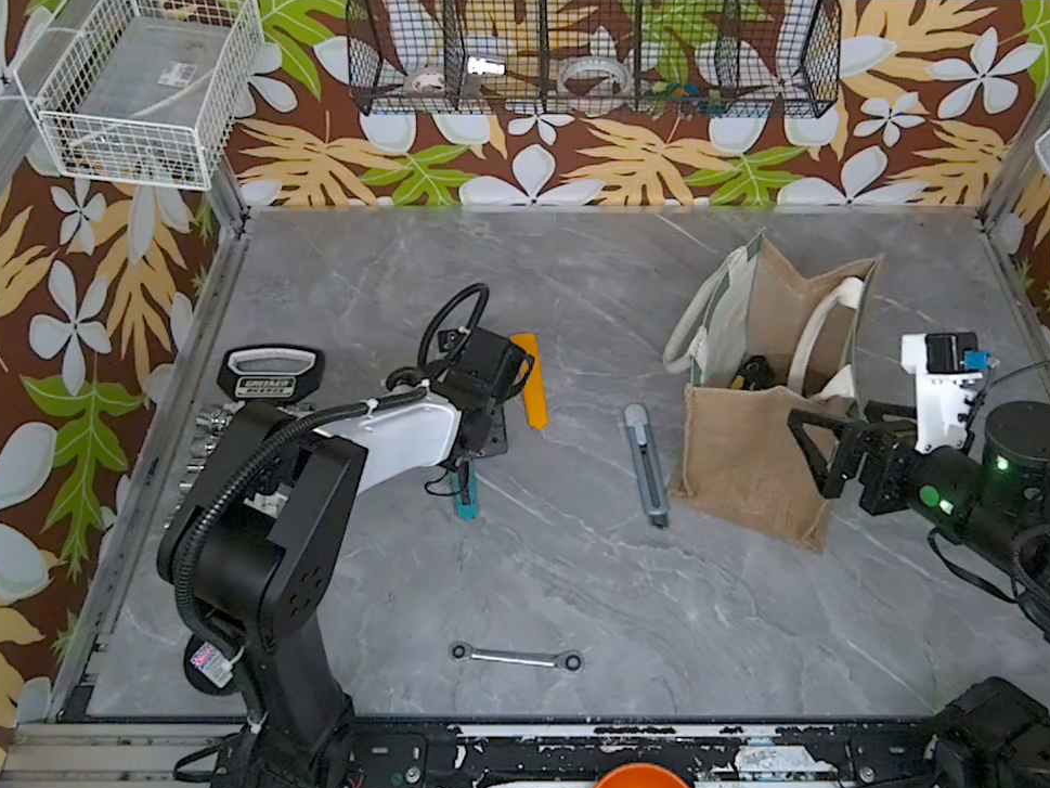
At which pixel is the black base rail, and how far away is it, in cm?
(870, 771), 75.5 cm
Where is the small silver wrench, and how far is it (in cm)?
(567, 660), 82.1 cm
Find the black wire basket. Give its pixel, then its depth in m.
(652, 28), 0.982 m
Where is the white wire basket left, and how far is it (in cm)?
(138, 77), 86.1 cm
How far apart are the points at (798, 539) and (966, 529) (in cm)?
34.3
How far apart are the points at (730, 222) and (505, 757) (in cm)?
78.1
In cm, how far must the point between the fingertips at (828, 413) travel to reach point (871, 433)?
9.9
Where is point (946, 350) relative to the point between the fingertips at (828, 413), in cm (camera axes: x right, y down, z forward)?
5.2, -6.3, -11.1
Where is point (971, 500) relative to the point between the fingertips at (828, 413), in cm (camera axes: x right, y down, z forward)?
6.2, 4.3, -12.7
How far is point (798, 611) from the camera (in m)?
0.858
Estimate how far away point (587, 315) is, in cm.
110.7
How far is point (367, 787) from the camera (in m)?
0.743
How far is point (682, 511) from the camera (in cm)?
92.4
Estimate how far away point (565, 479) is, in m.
0.957
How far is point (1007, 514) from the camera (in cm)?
51.8
